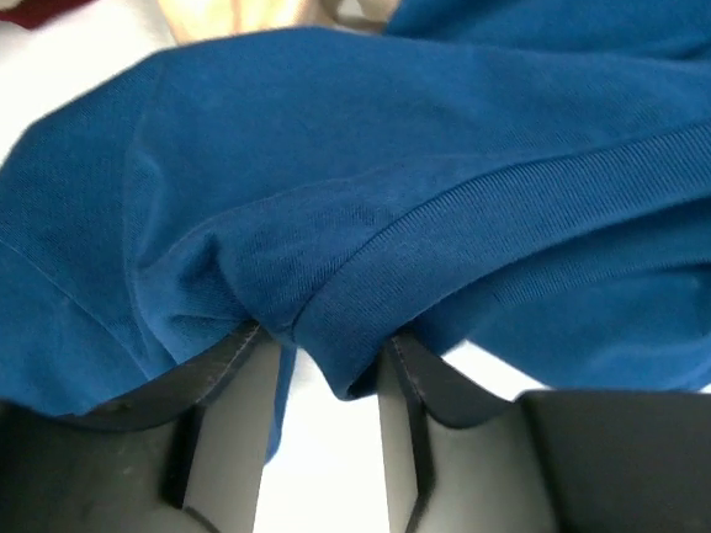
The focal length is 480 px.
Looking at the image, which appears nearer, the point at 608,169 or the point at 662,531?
the point at 662,531

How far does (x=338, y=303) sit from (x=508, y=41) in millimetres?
126

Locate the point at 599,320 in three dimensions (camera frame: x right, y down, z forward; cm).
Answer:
(7.5, 1.7, 14.9)

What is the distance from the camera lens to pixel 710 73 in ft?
0.414

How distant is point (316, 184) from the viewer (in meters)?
0.126

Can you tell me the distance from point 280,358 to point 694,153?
4.77 inches

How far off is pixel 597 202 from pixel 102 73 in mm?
172

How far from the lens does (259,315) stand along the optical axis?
0.119 m

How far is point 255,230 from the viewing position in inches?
4.58

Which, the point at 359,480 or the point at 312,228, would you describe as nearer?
the point at 312,228

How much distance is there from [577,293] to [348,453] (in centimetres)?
11.7

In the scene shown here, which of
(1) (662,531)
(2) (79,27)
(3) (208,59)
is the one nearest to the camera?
(1) (662,531)

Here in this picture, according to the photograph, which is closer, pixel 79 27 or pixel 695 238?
pixel 695 238

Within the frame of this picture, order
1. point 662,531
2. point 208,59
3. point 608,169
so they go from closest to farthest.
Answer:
point 662,531, point 608,169, point 208,59

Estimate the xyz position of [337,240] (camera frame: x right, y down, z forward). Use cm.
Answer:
(-0.5, -0.6, 11.7)

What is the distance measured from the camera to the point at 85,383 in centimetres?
15.5

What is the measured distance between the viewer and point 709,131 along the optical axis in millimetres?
113

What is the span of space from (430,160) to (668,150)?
2.17 inches

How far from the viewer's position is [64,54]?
0.561 feet

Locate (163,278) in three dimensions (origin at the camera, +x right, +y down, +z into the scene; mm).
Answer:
(-47, 3, 116)

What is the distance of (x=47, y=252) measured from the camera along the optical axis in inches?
6.02

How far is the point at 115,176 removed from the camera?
0.152 m
